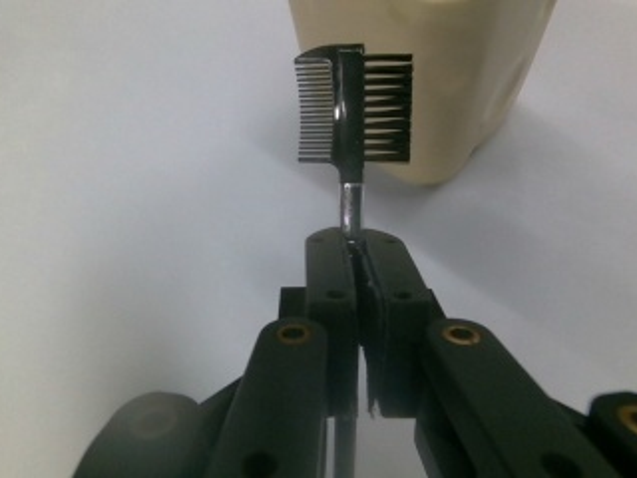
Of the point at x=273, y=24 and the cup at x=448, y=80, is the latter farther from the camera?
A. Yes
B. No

B. No

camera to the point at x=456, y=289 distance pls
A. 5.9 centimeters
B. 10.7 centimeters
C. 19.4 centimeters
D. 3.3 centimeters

C. 19.4 centimeters

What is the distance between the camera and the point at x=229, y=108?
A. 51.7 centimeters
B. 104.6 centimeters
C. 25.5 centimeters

C. 25.5 centimeters

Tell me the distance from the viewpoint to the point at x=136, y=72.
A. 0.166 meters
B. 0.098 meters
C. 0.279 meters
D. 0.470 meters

C. 0.279 meters

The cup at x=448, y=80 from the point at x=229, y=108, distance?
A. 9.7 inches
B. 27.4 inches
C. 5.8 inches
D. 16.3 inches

C. 5.8 inches

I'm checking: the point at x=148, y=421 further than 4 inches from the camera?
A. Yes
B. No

B. No

